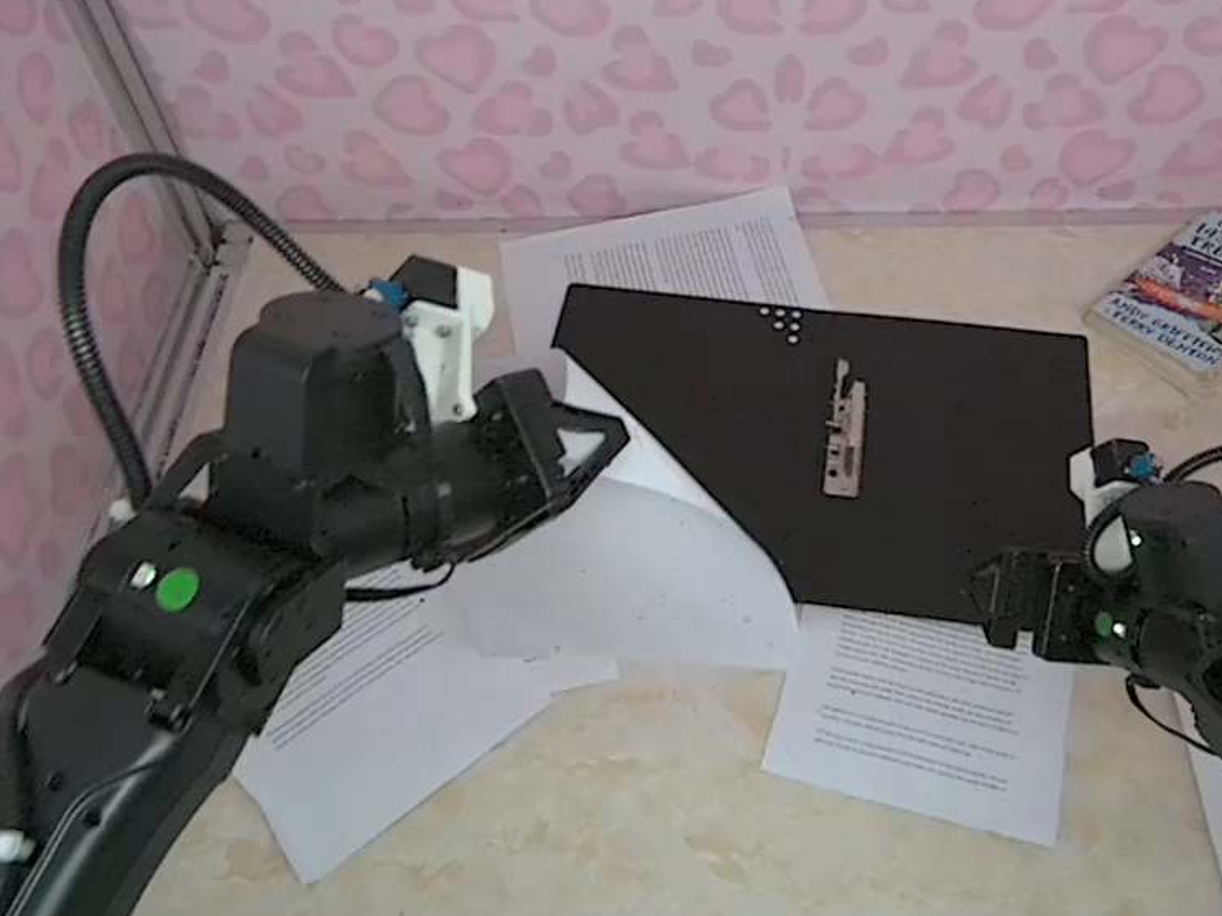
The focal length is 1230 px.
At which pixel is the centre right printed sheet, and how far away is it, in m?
(941, 719), 0.908 m
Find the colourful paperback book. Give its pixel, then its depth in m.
(1208, 291), 1.147 m
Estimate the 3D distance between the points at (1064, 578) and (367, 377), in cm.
48.7
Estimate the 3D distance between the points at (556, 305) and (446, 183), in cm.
18.3
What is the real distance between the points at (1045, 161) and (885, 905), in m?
0.713
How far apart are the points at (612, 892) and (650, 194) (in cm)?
65.8
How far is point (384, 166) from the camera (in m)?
1.217
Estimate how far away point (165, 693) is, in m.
0.430
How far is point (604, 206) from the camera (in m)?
1.249
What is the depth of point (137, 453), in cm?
50.2
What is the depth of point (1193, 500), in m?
0.705
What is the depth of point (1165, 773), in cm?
88.3
